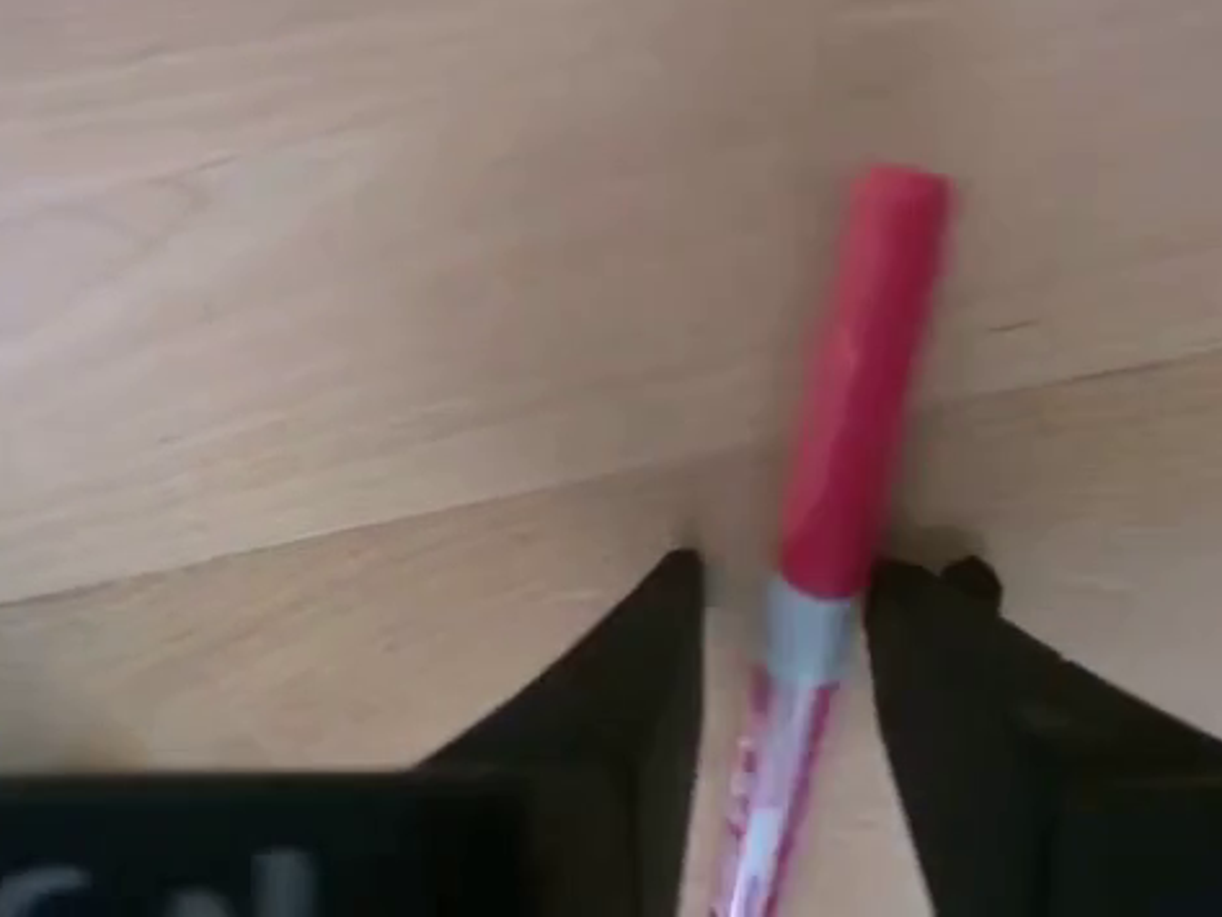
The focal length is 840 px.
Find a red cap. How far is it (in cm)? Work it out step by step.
Location: (861, 373)
Edge pixels: (813, 591), (908, 168)
Size in pixels = √((908 - 813)² + (591 - 168)²) = 434 px
Actual size ≈ 4.3 cm
Depth = focal length · actual size / size in pixels = 840 · 4.3 / 434 = 8.3 cm
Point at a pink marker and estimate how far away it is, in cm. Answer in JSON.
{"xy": [900, 197], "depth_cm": 7.5}
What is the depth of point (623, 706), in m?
0.064
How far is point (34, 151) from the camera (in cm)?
7.7
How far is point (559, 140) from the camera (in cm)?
7.5
